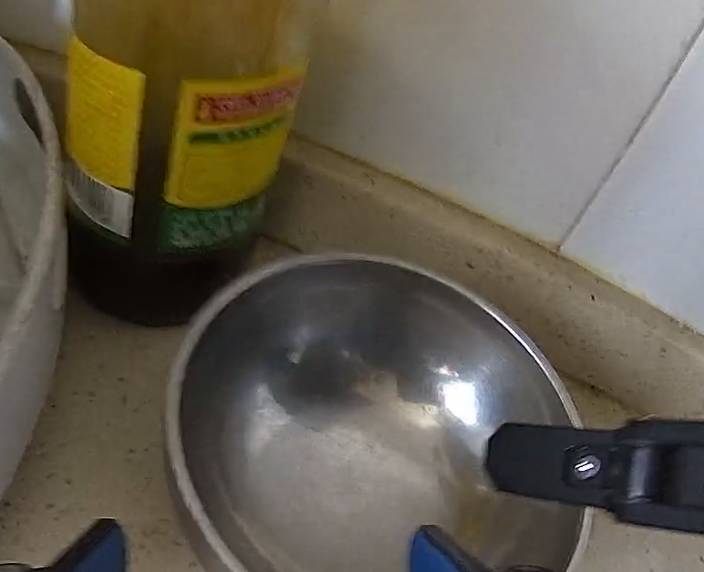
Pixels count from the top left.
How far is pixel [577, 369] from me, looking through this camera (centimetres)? 27.9 centimetres.
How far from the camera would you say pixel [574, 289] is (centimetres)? 25.8 centimetres.
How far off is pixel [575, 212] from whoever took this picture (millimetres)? 253 millimetres.
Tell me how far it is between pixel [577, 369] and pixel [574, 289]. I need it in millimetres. 40 millimetres.
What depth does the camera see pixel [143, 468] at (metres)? 0.198 metres.
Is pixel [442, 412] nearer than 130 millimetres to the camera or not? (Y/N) N.
